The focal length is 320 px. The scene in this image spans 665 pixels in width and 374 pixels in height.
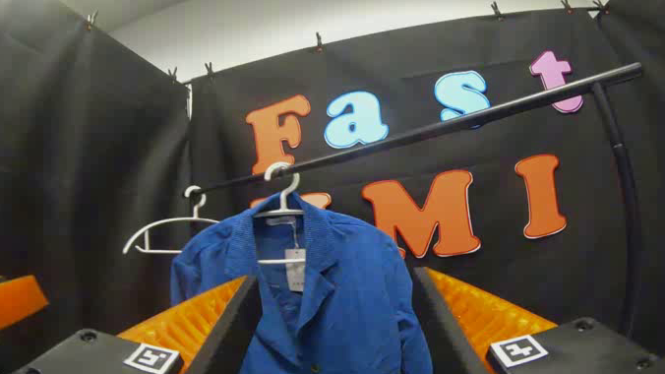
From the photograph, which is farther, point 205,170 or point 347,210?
point 205,170

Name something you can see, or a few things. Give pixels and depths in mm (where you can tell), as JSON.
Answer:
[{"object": "white hanger", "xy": [283, 196]}, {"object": "black rail", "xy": [444, 127], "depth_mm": 372}, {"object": "blue jacket", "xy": [327, 340], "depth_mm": 492}]

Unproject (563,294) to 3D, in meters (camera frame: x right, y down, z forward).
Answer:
(0.752, 0.446, 0.781)

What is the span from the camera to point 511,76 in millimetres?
960

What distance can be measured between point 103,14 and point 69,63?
2.347m

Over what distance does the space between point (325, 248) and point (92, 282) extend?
2.725 feet

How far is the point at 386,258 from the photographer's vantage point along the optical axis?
54.3 centimetres

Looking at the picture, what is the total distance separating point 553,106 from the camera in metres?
0.888

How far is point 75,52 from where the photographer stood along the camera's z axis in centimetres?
70.6

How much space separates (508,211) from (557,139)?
33.6 centimetres

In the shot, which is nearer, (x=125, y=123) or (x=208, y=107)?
(x=125, y=123)

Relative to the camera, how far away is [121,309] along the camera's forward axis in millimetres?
843

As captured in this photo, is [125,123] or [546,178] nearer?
[546,178]

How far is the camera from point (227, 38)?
6.434 feet

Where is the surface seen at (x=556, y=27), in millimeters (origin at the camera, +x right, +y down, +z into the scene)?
(970, -718, 920)

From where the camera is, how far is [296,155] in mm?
1160

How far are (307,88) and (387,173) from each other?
0.521m

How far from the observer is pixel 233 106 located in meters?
1.295
